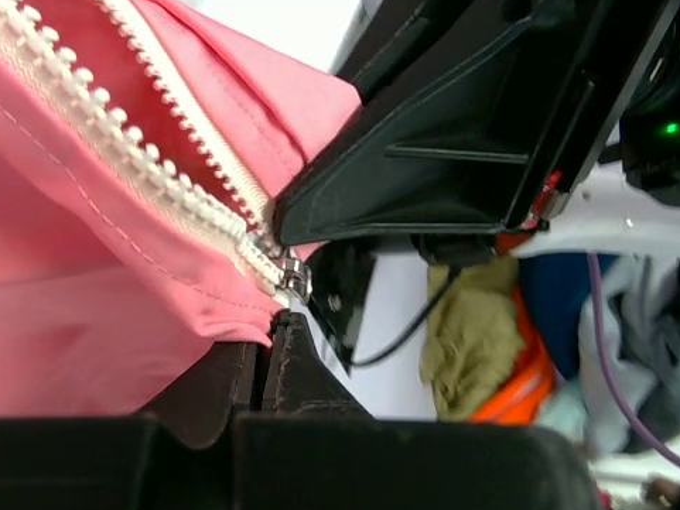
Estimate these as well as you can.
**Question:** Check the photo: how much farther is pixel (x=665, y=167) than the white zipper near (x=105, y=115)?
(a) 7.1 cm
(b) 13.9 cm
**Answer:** b

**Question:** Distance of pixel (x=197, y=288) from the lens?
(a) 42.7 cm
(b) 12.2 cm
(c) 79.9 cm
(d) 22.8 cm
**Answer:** b

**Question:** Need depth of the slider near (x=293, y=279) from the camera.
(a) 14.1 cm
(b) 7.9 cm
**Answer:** a

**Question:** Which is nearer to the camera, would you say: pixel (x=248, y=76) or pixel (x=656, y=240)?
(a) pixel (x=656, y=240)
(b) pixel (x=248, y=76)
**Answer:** b

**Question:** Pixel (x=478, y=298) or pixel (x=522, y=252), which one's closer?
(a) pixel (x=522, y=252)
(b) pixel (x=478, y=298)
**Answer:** a

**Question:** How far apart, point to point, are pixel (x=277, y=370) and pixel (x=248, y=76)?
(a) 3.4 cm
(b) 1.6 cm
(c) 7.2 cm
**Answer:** c

